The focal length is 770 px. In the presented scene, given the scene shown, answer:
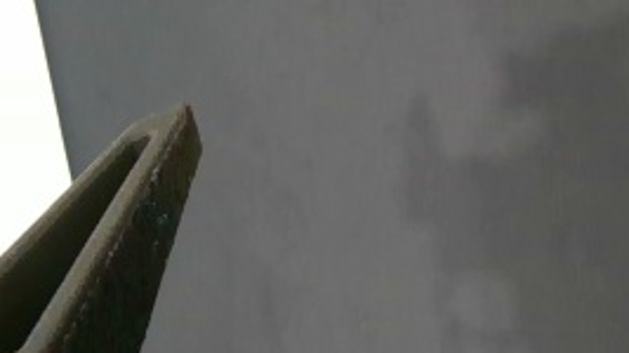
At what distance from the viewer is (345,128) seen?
1.105 feet

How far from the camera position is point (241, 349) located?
1.241 feet

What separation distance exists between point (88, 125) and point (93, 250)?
29.7cm

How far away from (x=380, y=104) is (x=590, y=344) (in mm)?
138

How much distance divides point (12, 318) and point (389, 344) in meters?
0.277

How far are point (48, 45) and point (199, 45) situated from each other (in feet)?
0.251

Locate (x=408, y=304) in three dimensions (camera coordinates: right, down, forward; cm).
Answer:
(4.4, 5.8, 34.4)

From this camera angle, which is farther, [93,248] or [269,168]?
[269,168]

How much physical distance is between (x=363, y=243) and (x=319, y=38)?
0.093 meters

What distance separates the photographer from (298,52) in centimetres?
33.6

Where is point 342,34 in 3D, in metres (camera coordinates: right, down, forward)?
(0.013, -0.061, 0.328)

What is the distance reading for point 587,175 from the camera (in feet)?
1.001

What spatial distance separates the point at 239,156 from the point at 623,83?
0.172 meters

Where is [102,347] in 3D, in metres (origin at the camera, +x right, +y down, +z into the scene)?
(-0.024, 0.020, 0.093)

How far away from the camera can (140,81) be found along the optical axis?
36.5cm

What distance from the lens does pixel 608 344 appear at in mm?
317

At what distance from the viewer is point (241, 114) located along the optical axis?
35.2 cm

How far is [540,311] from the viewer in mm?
324

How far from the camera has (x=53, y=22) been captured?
0.373 meters
